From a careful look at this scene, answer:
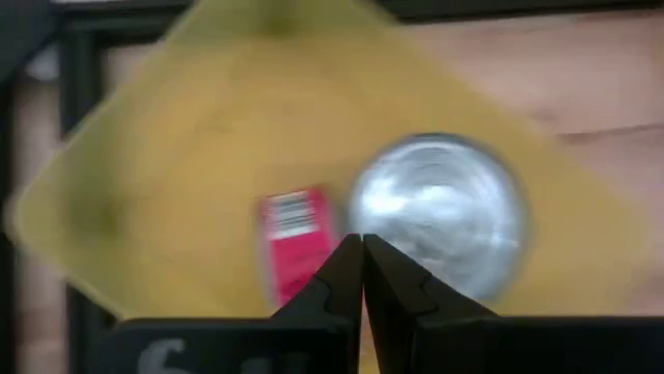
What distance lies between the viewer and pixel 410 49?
0.244 metres

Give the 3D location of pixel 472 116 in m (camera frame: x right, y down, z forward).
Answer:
(0.099, -0.053, 0.241)

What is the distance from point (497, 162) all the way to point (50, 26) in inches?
10.36

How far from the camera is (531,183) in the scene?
0.780ft

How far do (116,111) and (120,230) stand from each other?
0.237 feet

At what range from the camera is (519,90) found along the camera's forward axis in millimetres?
248

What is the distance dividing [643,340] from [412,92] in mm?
222

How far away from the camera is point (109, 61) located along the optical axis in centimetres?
21.8

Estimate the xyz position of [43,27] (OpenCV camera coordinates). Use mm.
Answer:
(-171, -95, 195)

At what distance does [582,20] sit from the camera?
0.262 metres

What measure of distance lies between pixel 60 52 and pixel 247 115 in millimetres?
113

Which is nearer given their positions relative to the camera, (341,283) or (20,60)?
(341,283)

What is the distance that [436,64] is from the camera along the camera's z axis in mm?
244

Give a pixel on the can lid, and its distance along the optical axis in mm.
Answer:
(438,212), 161 mm

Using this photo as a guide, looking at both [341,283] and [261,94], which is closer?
[341,283]

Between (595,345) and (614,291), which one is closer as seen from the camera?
(595,345)

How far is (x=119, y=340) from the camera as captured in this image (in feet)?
0.113

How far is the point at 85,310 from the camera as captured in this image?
0.625 ft
